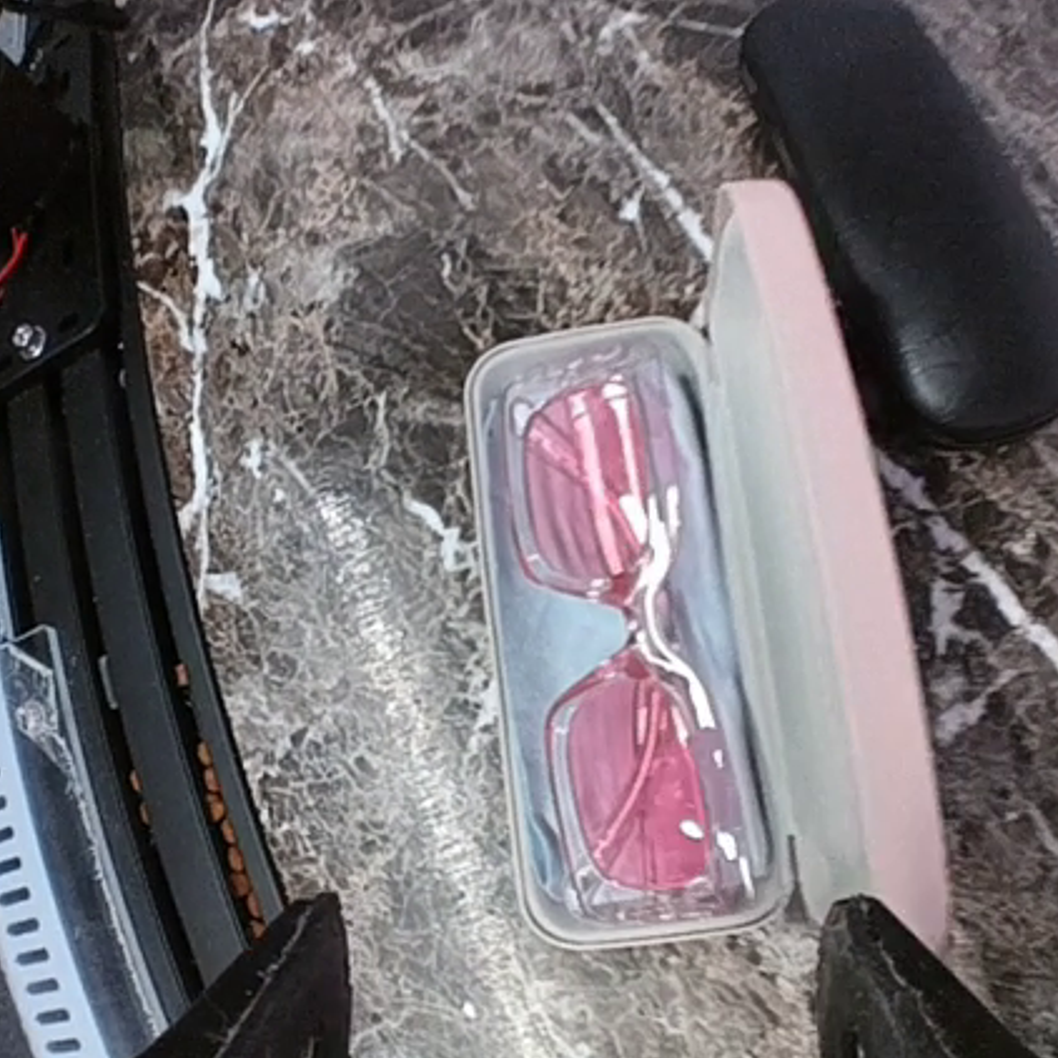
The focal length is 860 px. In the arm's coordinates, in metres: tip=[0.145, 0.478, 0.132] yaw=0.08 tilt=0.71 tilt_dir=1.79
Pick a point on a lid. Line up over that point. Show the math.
Lid: pixel (823, 623)
Going straight down, the gripper lands at: (637, 839)
Offset right in the image ≈ 0.037 m
Offset up in the image ≈ 0.044 m
Image right, in the arm's axes = (cos(yaw), sin(yaw)) = (cos(0.08), sin(0.08)) = (0.997, 0.080)
Image up, in the arm's axes = (-sin(yaw), cos(yaw)) = (-0.080, 0.997)
Move = offset right × image right + offset up × image up = 0.037 × (0.997, 0.080) + 0.044 × (-0.080, 0.997) = (0.033, 0.047) m
Target = tip + move = (0.145, 0.478) + (0.033, 0.047) = (0.178, 0.525) m
Length of the move = √(0.033² + 0.047²) = 0.057 m
Lined up to begin with (within 0.02 m)? 0.057 ≥ 0.02, so no
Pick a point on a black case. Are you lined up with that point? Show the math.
Black case: pixel (951, 284)
Going straight down, the gripper lands at: (637, 839)
Offset right in the image ≈ 0.084 m
Offset up in the image ≈ 0.134 m
Image right, in the arm's axes = (cos(yaw), sin(yaw)) = (cos(0.08), sin(0.08)) = (0.997, 0.080)
Image up, in the arm's axes = (-sin(yaw), cos(yaw)) = (-0.080, 0.997)
Move = offset right × image right + offset up × image up = 0.084 × (0.997, 0.080) + 0.134 × (-0.080, 0.997) = (0.073, 0.140) m
Target = tip + move = (0.145, 0.478) + (0.073, 0.140) = (0.218, 0.618) m
Length of the move = √(0.073² + 0.140²) = 0.158 m
Lined up (within 0.02 m)? 0.158 ≥ 0.02, so no
